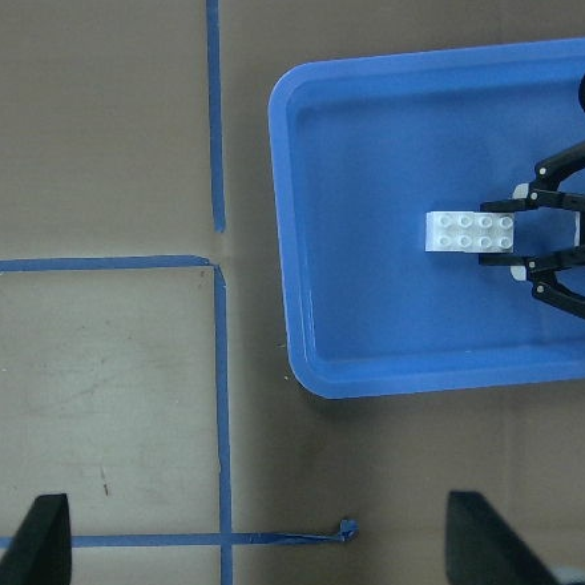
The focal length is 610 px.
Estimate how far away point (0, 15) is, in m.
0.518
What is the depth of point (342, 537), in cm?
52.7
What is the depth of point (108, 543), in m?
0.533
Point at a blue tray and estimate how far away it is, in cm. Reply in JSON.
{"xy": [386, 141], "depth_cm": 51.2}
